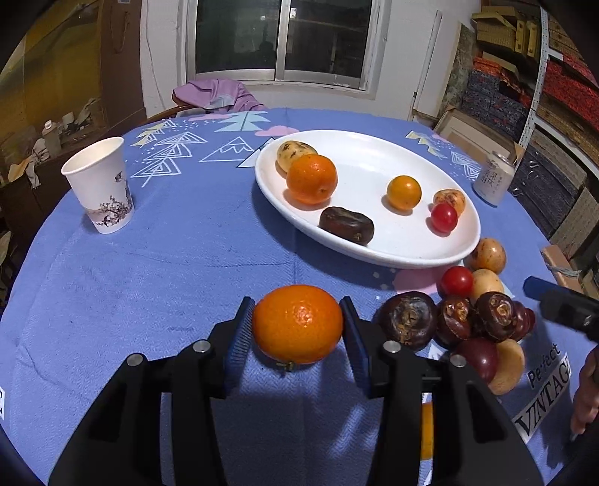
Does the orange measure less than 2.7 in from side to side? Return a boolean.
True
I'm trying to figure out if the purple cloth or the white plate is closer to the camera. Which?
The white plate.
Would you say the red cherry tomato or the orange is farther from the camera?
The red cherry tomato.
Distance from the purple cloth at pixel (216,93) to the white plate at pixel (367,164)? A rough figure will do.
About 35 in.
